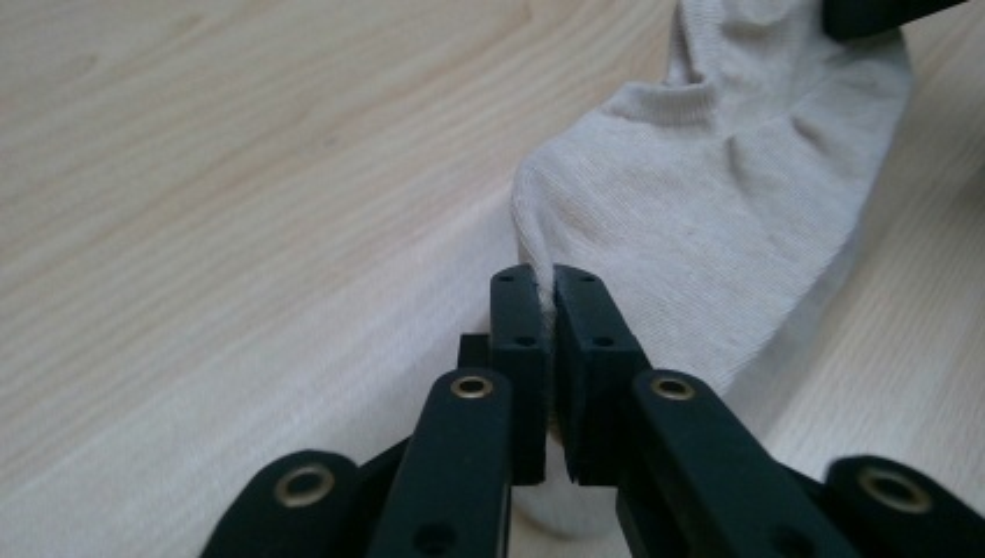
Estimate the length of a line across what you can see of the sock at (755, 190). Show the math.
Physical size ~ 9.3 cm
Edge pixels: (584, 117), (853, 232)
Apparent size = sqrt((853 - 584)**2 + (232 - 117)**2) = 293 px
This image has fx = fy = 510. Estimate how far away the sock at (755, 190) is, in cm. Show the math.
Distance = focal length * physical size / apparent size = 510 * 9.3 / 293 = 16.2 cm
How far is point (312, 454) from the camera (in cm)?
6.3
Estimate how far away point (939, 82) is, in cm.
24.8
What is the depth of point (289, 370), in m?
0.15
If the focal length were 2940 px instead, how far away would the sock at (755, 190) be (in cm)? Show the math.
Distance = focal length * physical size / apparent size = 2940 * 9.3 / 293 = 93.3 cm
